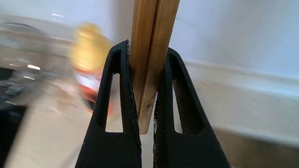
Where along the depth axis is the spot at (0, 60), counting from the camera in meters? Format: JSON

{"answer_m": 0.492}

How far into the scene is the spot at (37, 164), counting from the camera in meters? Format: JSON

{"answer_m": 0.442}

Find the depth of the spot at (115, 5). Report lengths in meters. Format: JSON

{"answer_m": 0.407}

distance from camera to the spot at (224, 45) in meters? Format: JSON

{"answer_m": 0.469}

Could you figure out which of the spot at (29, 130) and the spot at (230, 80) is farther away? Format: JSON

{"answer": "spot at (230, 80)"}

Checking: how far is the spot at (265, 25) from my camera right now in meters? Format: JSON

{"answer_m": 0.411}

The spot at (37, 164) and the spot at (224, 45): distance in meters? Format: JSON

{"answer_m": 0.376}

